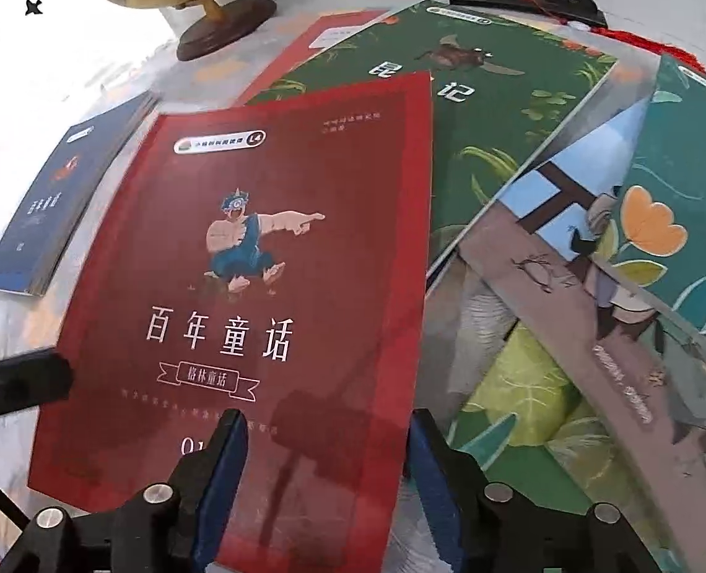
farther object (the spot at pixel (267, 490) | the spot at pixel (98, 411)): the spot at pixel (98, 411)
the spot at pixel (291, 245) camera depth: 15 cm
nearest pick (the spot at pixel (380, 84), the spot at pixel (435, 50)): the spot at pixel (380, 84)
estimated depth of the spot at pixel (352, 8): 32 cm
